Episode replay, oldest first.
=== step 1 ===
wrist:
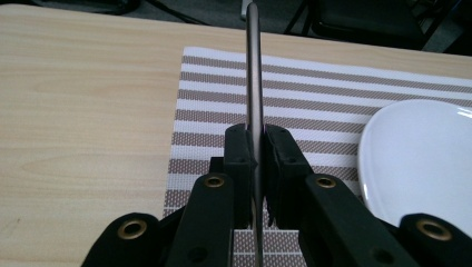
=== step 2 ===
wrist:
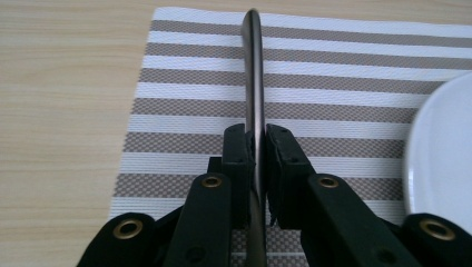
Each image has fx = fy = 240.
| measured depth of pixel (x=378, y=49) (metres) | 0.170 |
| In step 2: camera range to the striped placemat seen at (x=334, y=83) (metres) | 0.152 |
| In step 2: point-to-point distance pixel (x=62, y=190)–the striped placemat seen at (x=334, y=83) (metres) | 0.158 |
